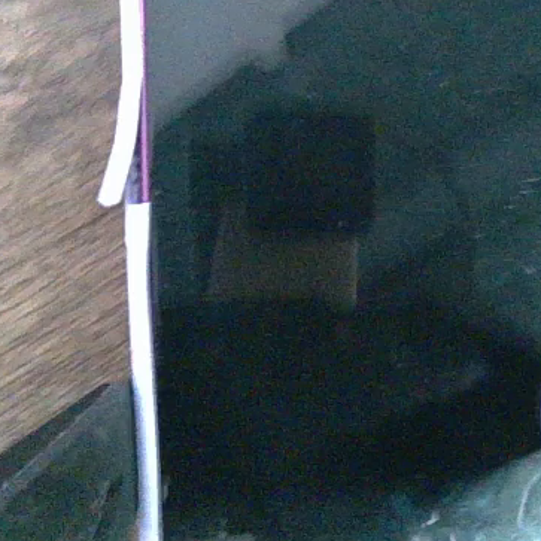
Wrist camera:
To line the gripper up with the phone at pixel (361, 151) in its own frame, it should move 0.2 cm right and 3.9 cm up.
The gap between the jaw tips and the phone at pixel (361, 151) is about 4.3 cm.
